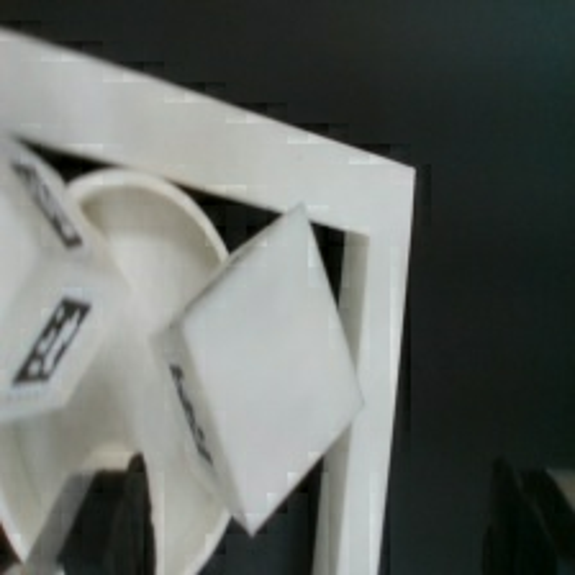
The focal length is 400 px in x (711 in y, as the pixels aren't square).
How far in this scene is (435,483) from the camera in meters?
0.232

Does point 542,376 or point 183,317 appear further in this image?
point 542,376

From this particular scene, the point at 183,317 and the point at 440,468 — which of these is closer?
the point at 183,317

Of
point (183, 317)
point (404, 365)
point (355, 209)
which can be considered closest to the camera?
point (183, 317)

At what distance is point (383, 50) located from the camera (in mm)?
210

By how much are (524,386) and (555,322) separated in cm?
3.0

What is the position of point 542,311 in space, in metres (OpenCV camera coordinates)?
(0.151, 0.010, 0.244)

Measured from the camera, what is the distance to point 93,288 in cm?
12.8

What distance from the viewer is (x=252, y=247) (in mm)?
103

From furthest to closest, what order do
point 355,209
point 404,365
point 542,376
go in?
point 542,376, point 404,365, point 355,209

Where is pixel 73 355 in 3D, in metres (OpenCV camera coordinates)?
(-0.074, 0.014, 0.138)

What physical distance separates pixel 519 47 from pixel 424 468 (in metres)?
0.144

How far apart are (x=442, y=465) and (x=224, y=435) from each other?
0.569ft

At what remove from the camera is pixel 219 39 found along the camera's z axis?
7.46 inches

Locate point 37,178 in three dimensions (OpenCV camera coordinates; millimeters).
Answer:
(-78, -18, 125)

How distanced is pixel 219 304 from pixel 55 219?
0.186 feet

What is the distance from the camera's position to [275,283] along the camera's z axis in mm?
101

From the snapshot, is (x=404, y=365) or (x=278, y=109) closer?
(x=278, y=109)

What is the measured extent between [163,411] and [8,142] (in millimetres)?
88

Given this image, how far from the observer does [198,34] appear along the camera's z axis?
187 mm

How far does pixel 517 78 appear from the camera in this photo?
23.0 centimetres

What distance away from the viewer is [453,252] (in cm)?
22.7

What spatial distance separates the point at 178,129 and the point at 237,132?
2.3 cm
